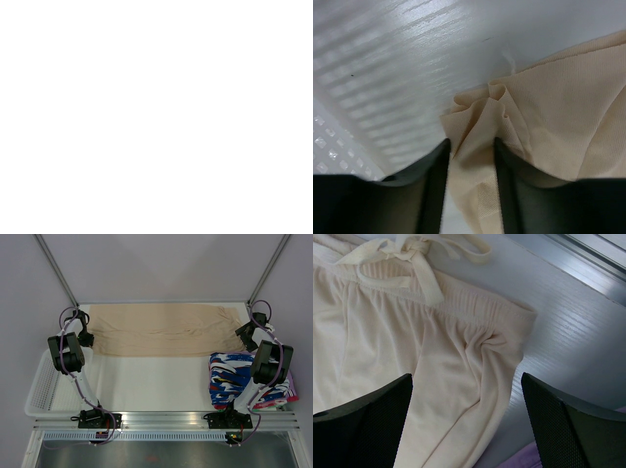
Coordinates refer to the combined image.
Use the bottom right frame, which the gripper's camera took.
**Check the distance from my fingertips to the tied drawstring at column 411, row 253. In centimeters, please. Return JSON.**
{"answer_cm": 10.5}

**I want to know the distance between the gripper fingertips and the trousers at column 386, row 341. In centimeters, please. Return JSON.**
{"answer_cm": 9.3}

